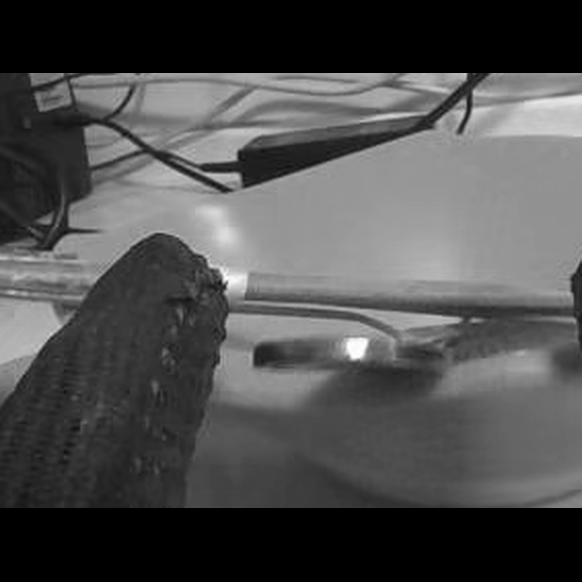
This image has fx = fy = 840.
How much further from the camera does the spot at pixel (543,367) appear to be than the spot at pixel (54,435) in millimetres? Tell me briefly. Just about 58 millimetres.
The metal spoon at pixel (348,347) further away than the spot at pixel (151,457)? Yes
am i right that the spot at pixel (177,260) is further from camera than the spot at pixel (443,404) No
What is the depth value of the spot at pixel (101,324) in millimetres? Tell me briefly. It's 81 millimetres away.
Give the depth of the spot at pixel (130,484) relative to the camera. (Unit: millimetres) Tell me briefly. Close to 70 millimetres.
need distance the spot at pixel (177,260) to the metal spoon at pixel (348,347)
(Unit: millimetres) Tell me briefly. My estimate is 26 millimetres.
